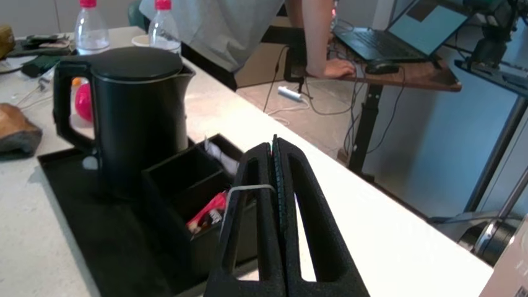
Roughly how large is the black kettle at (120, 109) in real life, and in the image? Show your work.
Actual size ≈ 21.0 cm
Opposite edges: (113, 195), (126, 48)
Size in pixels = √((126 - 113)² + (195 - 48)²) = 148 px
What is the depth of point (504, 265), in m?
0.372
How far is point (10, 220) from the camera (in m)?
0.536
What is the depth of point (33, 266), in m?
0.470
